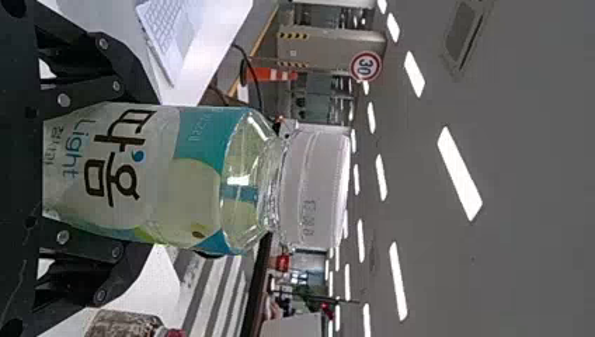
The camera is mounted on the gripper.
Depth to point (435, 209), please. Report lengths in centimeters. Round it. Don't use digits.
Three hundred ninety centimetres
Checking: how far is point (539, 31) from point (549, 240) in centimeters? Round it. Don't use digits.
One hundred sixty-one centimetres
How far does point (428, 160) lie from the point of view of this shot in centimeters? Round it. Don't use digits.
Four hundred eighteen centimetres
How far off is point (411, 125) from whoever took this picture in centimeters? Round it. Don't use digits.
Four hundred eighty-five centimetres
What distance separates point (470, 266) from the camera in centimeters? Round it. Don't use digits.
Three hundred eleven centimetres
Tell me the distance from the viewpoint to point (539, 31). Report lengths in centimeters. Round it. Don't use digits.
Two hundred thirty-six centimetres
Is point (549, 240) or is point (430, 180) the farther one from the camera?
Point (430, 180)
